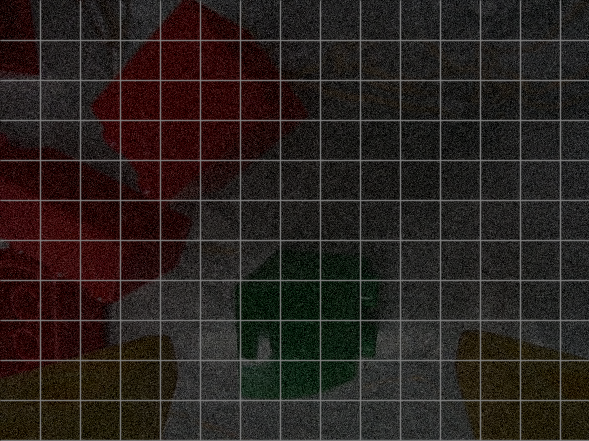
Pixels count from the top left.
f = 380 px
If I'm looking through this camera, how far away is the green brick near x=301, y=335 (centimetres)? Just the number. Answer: 9.6
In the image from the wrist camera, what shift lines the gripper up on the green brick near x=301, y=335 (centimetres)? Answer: 0.4 to the left, then 0.1 up
